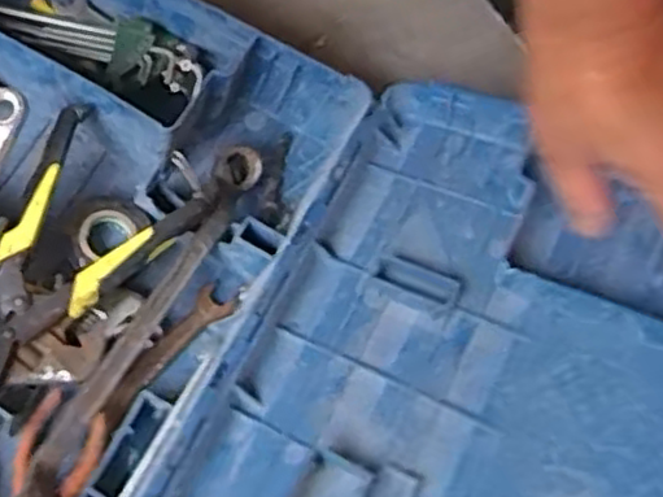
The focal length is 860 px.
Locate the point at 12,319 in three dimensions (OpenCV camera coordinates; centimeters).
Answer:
(-20.2, 4.7, 52.2)

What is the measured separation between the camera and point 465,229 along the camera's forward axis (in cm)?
55.6

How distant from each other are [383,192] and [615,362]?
0.524 ft

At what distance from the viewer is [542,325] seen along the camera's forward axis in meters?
0.53

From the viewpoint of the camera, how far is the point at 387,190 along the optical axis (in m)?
0.58

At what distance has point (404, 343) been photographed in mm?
526

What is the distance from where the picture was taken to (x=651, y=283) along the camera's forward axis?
54.1 cm

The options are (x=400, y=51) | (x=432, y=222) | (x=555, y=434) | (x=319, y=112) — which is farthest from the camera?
(x=400, y=51)

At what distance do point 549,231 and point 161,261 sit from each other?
9.53 inches

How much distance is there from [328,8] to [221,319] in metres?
0.30

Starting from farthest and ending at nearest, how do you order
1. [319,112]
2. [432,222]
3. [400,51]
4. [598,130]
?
[400,51], [319,112], [432,222], [598,130]

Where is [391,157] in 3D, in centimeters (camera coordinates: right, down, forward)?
(3.5, -6.1, 59.3)

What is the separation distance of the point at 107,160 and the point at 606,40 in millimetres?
365

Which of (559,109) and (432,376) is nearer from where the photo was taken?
(559,109)

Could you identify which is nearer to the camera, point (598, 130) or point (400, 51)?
point (598, 130)

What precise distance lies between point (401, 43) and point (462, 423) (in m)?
0.35

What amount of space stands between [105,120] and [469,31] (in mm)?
324

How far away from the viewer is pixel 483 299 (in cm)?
53.5

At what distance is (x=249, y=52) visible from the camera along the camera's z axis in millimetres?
615

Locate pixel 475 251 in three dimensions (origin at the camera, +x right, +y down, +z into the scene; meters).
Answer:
(0.079, 0.000, 0.547)

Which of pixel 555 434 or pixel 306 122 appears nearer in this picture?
pixel 555 434

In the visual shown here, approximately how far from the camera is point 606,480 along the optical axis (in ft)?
1.62

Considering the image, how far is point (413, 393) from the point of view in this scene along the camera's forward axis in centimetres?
51.0
